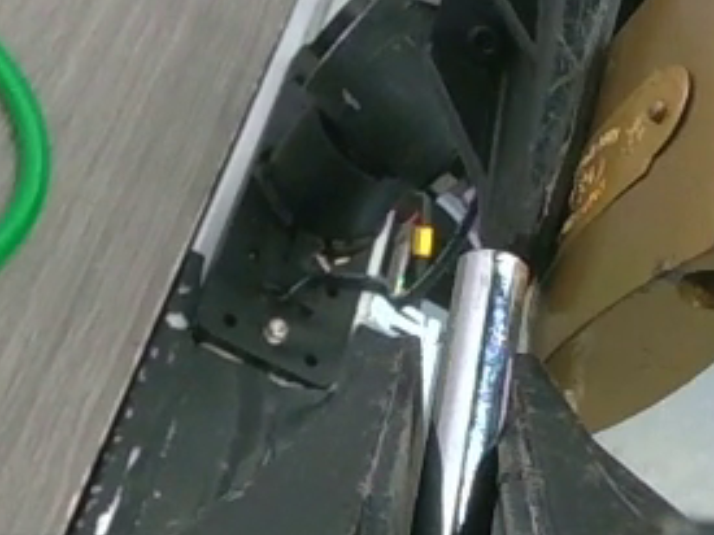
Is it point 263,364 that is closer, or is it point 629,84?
point 629,84

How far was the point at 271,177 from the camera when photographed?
0.53m

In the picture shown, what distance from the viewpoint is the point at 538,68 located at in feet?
0.53

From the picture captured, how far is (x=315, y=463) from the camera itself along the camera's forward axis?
10.0 cm

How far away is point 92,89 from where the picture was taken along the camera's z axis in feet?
1.74

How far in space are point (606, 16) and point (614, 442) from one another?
1.468 ft

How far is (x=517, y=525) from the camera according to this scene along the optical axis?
0.279 ft

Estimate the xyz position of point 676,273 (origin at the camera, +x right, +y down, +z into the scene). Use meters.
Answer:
(0.035, 0.001, 0.120)

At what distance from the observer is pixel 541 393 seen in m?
0.12

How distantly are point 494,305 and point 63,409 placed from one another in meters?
0.35

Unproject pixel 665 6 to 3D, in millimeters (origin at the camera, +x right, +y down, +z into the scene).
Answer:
(43, -36, 149)

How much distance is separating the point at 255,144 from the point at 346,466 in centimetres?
47.4

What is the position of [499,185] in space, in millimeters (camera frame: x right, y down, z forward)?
(22, -12, 166)

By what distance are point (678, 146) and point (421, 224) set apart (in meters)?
0.45

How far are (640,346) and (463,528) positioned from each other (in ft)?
0.14

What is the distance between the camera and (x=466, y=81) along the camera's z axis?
20.0cm

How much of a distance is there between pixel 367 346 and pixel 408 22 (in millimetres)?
162

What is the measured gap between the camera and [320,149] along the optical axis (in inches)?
19.48

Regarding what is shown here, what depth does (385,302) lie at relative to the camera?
0.55 meters
